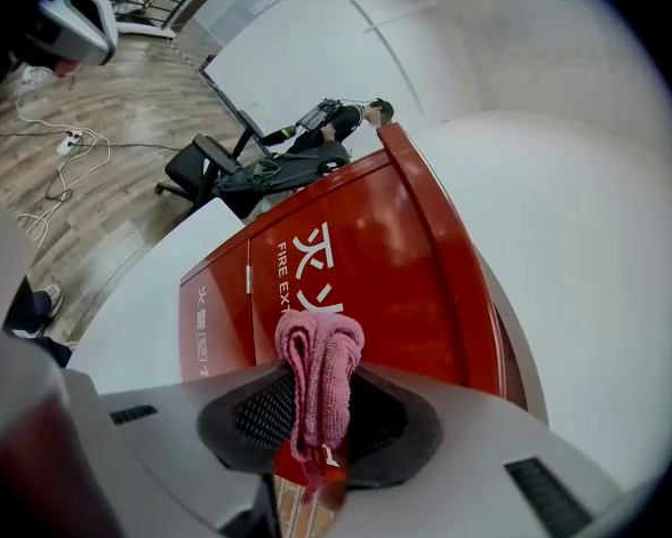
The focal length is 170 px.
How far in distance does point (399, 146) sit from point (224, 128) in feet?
8.679

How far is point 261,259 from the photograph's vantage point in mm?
194

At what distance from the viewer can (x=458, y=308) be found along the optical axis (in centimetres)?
9.0

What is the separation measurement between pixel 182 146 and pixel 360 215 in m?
1.983

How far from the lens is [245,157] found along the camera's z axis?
1800mm

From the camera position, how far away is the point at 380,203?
0.137 metres

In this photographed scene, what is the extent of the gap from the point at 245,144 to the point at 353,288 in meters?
1.397

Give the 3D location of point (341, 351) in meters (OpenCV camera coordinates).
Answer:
(0.003, 0.042, 0.082)

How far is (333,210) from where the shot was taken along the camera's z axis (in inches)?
6.26

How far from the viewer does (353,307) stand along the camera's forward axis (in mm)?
127

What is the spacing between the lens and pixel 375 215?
0.447ft

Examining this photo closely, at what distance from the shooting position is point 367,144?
205.1 cm

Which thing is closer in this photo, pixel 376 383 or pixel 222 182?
pixel 376 383

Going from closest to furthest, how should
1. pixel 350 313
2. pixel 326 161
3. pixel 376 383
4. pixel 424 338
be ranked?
pixel 376 383 < pixel 424 338 < pixel 350 313 < pixel 326 161

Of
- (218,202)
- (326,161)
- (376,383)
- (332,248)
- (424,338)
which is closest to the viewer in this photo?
(376,383)

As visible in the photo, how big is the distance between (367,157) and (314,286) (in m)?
0.138

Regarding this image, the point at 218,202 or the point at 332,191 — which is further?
the point at 218,202

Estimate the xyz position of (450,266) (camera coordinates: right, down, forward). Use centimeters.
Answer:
(7.1, -0.2, 9.7)

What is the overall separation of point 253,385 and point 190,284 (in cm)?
35.8

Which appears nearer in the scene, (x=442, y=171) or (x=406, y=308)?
(x=406, y=308)

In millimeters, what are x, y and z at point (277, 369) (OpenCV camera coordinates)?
(-31, 53, 80)

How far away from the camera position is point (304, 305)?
149 mm

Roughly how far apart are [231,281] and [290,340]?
0.579ft
